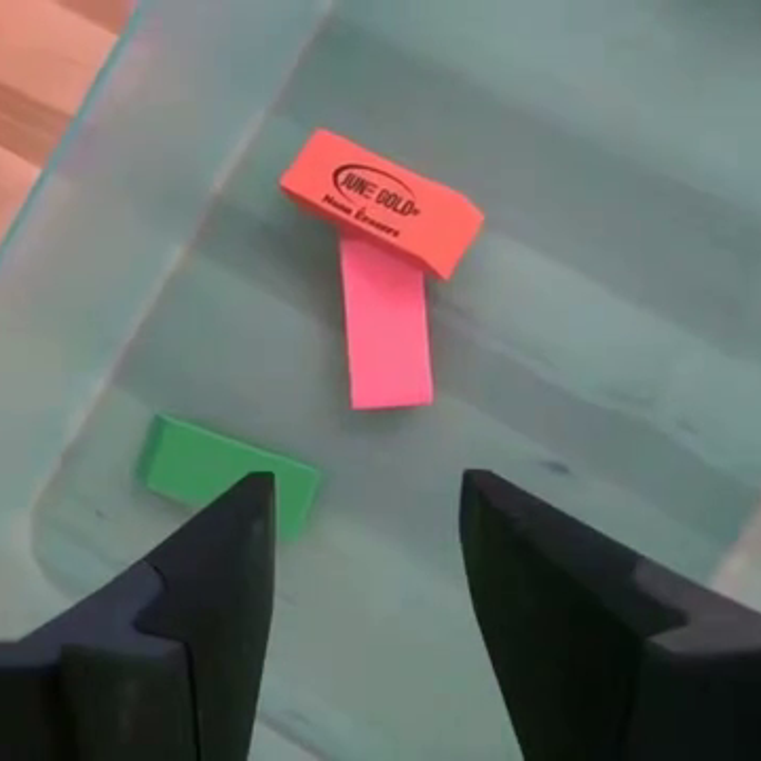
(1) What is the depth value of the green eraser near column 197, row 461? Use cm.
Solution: Depth: 18.4 centimeters.
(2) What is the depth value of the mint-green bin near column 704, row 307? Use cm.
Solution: Depth: 18.0 centimeters.
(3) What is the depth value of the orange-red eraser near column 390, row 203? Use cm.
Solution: Depth: 17.4 centimeters.
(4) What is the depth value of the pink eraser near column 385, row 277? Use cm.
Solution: Depth: 17.9 centimeters.
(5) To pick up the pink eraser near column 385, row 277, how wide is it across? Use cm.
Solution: roughly 2.0 centimeters
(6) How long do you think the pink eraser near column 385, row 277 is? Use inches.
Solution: It's 1.7 inches long.
